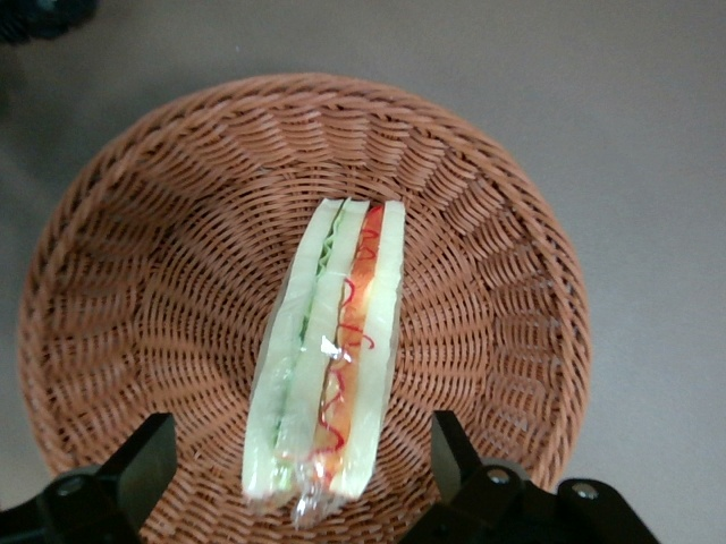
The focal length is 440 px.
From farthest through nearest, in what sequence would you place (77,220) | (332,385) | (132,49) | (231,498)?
(231,498)
(132,49)
(77,220)
(332,385)

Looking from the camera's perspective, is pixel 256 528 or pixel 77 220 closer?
pixel 77 220

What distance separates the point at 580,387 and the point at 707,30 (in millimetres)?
224

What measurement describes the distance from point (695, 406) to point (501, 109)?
0.775ft

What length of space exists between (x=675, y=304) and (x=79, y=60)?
392mm

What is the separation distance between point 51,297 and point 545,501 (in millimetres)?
234

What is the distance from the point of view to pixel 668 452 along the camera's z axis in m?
0.298

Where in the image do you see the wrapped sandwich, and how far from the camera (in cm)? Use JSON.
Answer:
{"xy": [331, 350], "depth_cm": 17.8}

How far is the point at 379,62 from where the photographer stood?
0.256 meters

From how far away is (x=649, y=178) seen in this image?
10.65 inches

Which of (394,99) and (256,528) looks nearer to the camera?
(394,99)

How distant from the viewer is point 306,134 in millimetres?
229

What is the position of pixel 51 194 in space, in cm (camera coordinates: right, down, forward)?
(-18.7, -5.0, 26.0)

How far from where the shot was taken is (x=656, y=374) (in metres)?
0.290

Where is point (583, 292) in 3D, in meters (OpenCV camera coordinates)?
(0.111, 0.008, 0.224)

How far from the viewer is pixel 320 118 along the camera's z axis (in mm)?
221

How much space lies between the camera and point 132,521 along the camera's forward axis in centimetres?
11.2

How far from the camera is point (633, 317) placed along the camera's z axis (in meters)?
0.283
